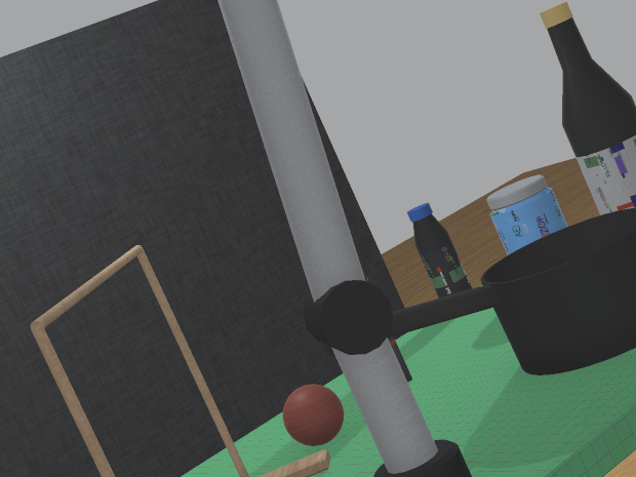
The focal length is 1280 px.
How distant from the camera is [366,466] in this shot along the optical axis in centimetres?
115.0

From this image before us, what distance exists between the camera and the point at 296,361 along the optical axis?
1.86m

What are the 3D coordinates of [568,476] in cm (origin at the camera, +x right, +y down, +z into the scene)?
(18.5, 17.6, 94.9)

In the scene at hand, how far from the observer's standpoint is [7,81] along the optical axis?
5.511 feet

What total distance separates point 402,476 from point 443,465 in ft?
0.10

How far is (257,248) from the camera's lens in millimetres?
1855

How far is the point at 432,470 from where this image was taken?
3.140 ft

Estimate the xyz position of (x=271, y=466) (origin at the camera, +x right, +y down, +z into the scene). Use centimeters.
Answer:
(-4.7, 22.8, 128.8)

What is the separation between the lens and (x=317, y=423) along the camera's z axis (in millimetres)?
1252

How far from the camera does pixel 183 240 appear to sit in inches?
70.41

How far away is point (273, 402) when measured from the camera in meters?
1.83

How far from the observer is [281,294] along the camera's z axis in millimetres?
1865

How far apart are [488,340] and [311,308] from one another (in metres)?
0.47

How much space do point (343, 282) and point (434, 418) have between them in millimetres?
300

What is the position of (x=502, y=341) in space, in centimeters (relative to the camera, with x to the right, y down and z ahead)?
(19.6, 10.9, 136.8)
